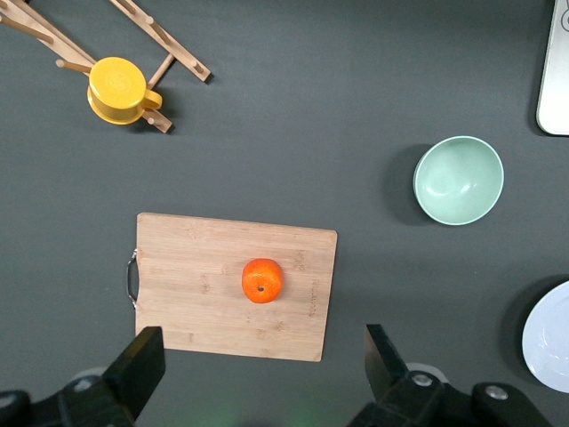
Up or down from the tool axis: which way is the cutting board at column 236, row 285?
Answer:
down
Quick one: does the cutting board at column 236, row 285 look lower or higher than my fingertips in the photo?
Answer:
higher
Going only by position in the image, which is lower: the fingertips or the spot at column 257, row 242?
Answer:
the fingertips
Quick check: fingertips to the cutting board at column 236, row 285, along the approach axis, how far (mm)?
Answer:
418 millimeters
